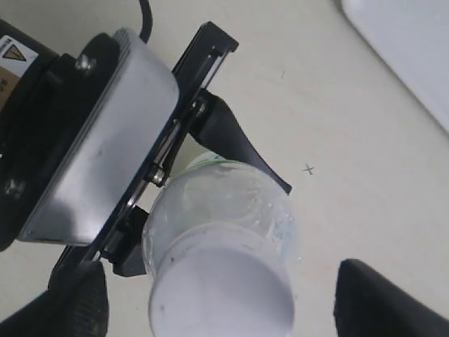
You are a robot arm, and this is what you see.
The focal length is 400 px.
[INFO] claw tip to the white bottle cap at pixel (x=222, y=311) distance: 12 millimetres
